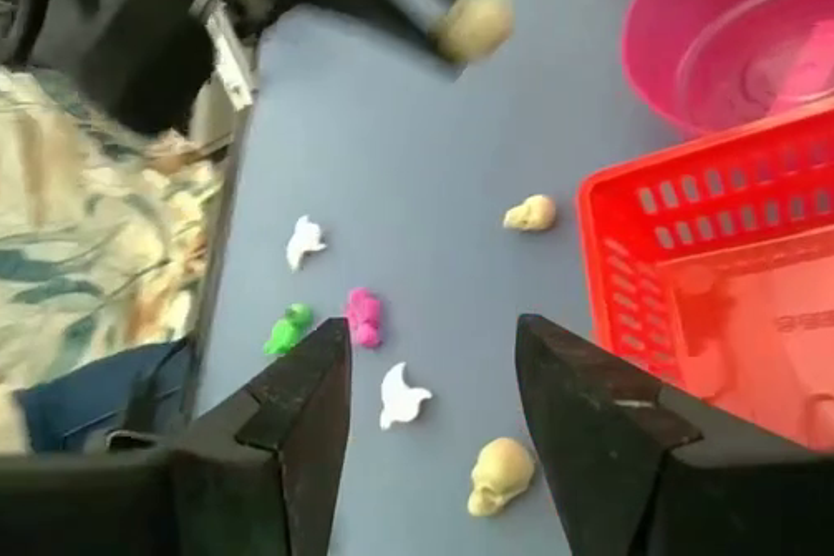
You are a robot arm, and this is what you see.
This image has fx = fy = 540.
Alignment to the skull @ <503, 472>, two components please: lateral and vertical. I need it in inches. Answer in a sentence.
Answer: Move 1.5 in to the right and 3.8 in down to align with the skull @ <503, 472>.
Report the distance the skull @ <503, 472> lies ahead of the fingertips along the gripper's heading. I need it in inches. Tell me briefly.
Answer: Roughly 2.7 in ahead of the tips.
How far must the end effector travel sideways and vertically to aim directly at the pink bowl @ <745, 35>? I need it in inches. Answer in a sentence.
Answer: Shift it 5.9 in to the right and 2.5 in up.
How far does the red basket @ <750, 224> sit to either side of the jaws? I need it in inches. Tell me briefly.
Answer: From here, 4.9 in to the right.
Estimate how much forward motion is left before the fingertips draw level with the red basket. I need it in inches. Tell me briefly.
Answer: 3.5 in from the fingertips.
